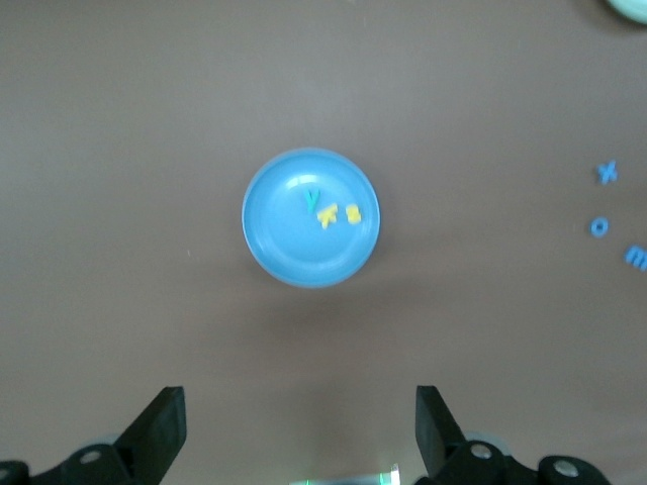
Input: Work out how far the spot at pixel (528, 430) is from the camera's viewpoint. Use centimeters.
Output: That's 66.0cm.
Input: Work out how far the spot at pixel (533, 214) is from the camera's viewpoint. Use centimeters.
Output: That's 58.4cm.
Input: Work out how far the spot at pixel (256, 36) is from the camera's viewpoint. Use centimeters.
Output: That's 53.4cm.
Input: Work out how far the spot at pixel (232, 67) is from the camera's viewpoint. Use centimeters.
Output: That's 54.2cm.
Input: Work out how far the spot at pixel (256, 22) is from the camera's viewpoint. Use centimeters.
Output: That's 53.0cm.
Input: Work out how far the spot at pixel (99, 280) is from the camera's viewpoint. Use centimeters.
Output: That's 60.7cm.
